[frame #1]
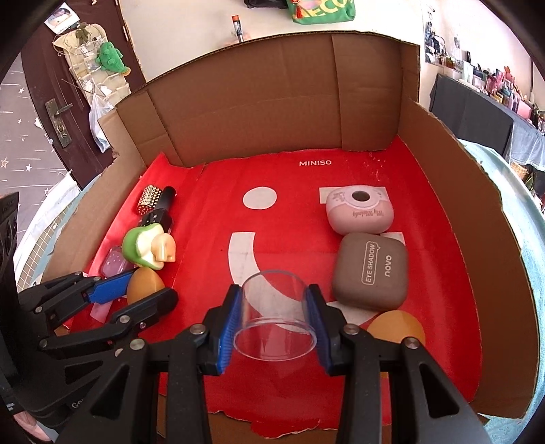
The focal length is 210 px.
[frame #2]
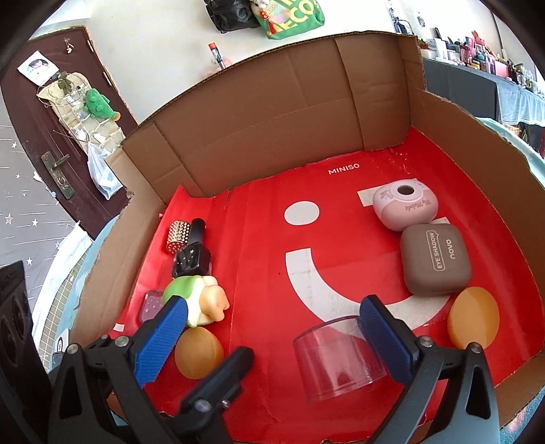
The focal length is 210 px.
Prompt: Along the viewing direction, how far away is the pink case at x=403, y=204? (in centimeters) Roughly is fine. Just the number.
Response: 12

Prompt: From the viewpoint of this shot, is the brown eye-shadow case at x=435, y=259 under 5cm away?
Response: no

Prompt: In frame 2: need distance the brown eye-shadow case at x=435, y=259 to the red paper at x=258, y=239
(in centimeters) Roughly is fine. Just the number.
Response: 14

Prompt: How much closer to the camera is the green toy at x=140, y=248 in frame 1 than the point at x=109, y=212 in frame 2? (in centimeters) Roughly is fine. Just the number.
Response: 65

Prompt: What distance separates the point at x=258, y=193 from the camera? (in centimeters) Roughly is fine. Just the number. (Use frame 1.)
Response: 20

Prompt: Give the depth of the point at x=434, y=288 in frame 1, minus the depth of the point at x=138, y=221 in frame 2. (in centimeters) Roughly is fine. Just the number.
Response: -12

